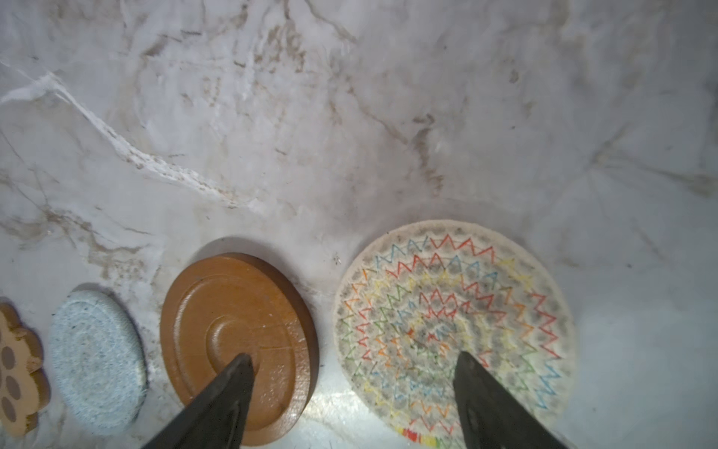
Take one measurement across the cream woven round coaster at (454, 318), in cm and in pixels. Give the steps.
Real size ≈ 10.6 cm
Edge pixels: (337, 347), (572, 319)
Size in pixels = √((572 − 337)² + (347 − 319)²) = 237 px
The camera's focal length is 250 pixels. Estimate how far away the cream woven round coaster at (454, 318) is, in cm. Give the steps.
Depth = focal length × real size ÷ size in pixels = 250 × 10.6 ÷ 237 = 11.2 cm
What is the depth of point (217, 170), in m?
0.156
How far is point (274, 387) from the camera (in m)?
0.145
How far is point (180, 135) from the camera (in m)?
0.162
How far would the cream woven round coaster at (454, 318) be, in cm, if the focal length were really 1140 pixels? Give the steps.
Depth = focal length × real size ÷ size in pixels = 1140 × 10.6 ÷ 237 = 51.0 cm
